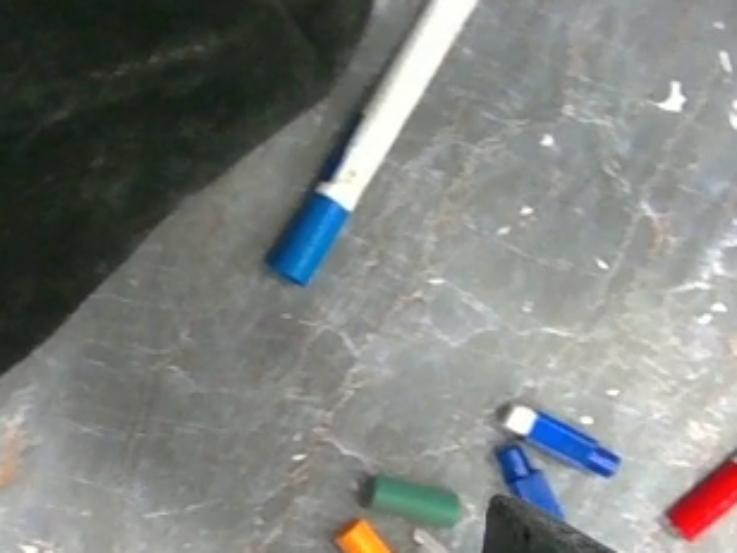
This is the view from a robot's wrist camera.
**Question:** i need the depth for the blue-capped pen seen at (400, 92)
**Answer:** 378 millimetres

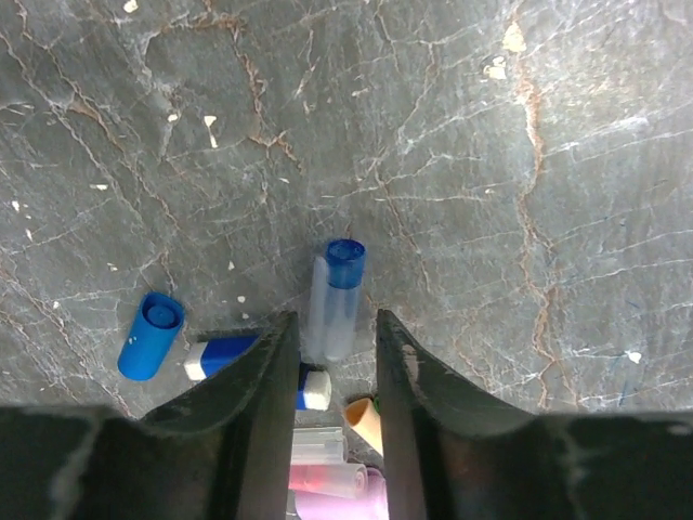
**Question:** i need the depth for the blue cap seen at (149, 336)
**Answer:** 155 millimetres

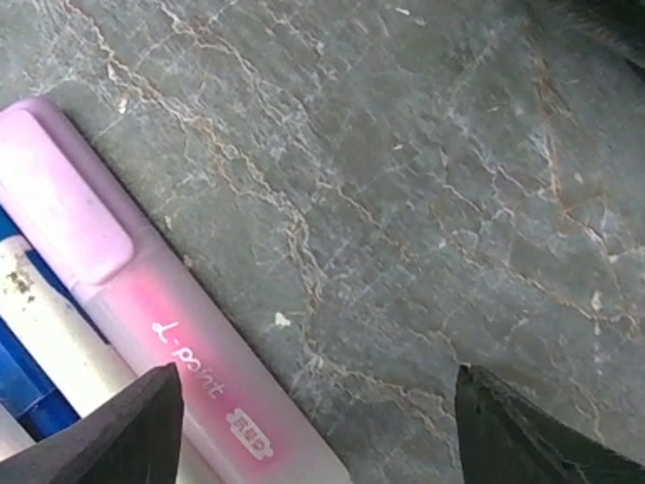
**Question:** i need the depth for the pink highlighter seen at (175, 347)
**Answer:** 158 millimetres

